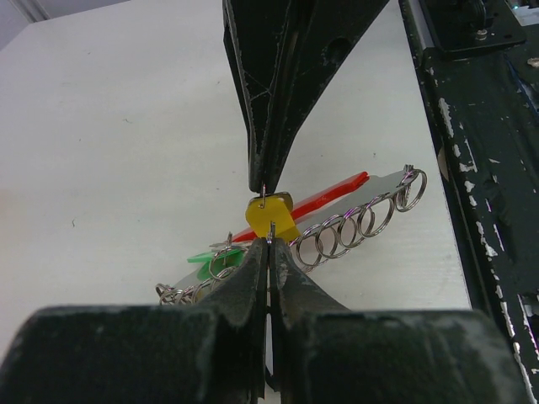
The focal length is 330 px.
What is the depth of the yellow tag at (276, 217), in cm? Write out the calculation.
Actual size: about 2.1 cm
Edges: (252, 228), (290, 211)
Size in pixels = sqrt((290 - 252)^2 + (228 - 211)^2) = 42 px
Depth = focal length * actual size / size in pixels = 330 * 2.1 / 42 = 16.5 cm
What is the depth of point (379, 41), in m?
0.348
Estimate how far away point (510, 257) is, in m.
0.187
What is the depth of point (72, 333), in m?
0.032
